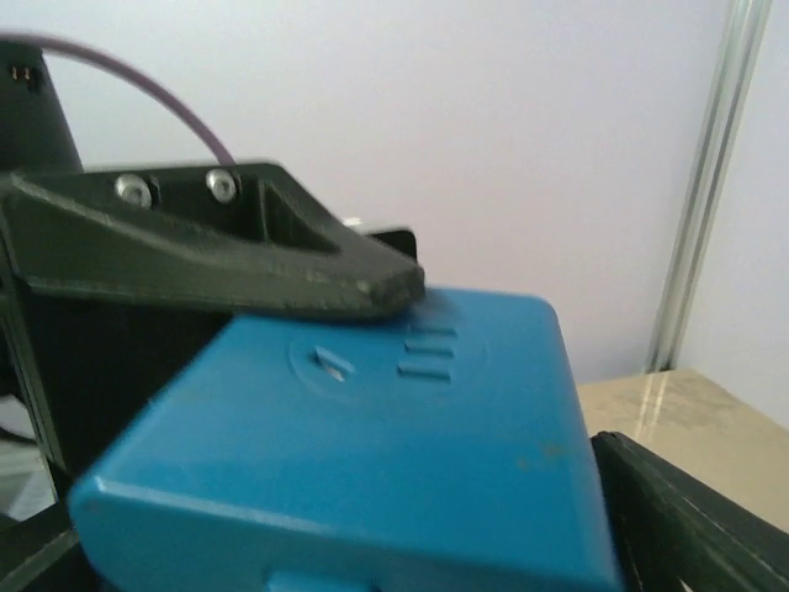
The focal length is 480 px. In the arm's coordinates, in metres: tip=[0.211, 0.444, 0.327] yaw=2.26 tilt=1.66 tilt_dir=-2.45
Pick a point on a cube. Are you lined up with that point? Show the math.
Cube: pixel (370, 432)
Where the gripper would land if lowered straight down: (398, 461)
Gap right in the picture ~ -0.004 m
Gap up in the picture ~ -0.029 m, after correcting for the viewing angle (in raw pixels, the point is above the landing spot)
Picture right, in the arm's axes = (cos(yaw), sin(yaw)) = (cos(2.26), sin(2.26)) = (-0.636, 0.772)
Picture up, in the arm's axes = (-sin(yaw), cos(yaw)) = (-0.772, -0.636)
Move = gap right * picture right + gap up * picture up = -0.004 * (-0.636, 0.772) + (-0.029) * (-0.772, -0.636) = (0.025, 0.015) m
New position = tip + move = (0.211, 0.444) + (0.025, 0.015) = (0.236, 0.459) m
Distance to move = sqrt(0.025**2 + 0.015**2) = 0.029 m
Lined up (within 0.02 m)? 0.029 >= 0.02, so no
